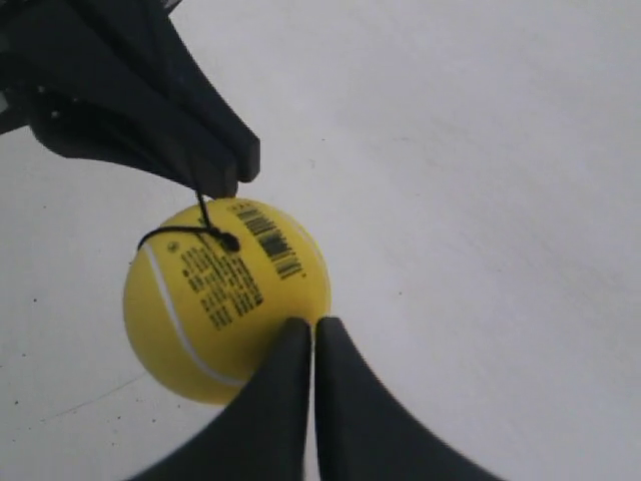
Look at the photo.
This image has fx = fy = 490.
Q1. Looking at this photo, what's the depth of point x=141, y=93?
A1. 0.130 metres.

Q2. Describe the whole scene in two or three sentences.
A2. A yellow ball with dark printed markings and a pale curved line sits against a plain, pale grey surface with a few small dark specks. A black gripper part reaches in from the upper left with a thin dark cord over the ball, and another dark, pointed part rises from the bottom edge.

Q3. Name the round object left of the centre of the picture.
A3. It is a yellow ball that looks like a tennis ball.

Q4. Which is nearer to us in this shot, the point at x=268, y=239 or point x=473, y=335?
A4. The point at x=268, y=239.

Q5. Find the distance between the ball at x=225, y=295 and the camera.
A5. 0.111 metres.

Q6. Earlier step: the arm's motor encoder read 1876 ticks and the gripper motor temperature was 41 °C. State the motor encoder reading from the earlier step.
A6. 1876 ticks

